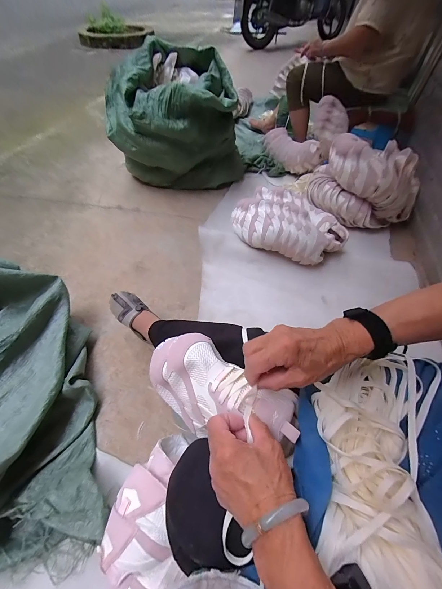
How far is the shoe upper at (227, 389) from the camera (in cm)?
37.6
